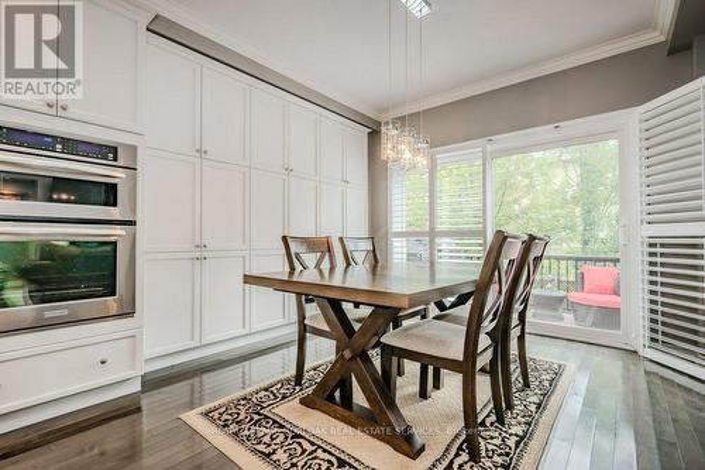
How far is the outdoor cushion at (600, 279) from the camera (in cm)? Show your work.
Edge pixels: (582, 279), (618, 279)
Actual size: about 35.1 cm
Apparent size = 618 - 582 = 36 px
Focal length: about 340 px
Distance = focal length * actual size / apparent size = 340 * 35.1 / 36 = 331.5 cm
